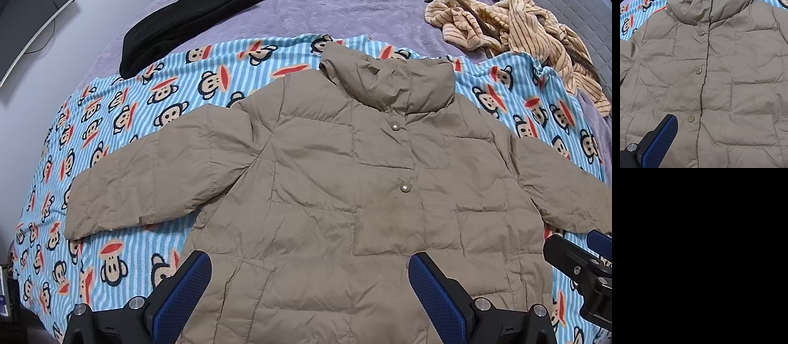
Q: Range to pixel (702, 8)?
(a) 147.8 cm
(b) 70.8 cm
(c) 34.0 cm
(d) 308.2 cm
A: c
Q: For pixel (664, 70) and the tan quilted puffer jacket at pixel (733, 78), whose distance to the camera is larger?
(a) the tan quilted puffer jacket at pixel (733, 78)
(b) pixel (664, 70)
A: b
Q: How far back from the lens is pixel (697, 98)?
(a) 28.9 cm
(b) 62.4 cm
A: a
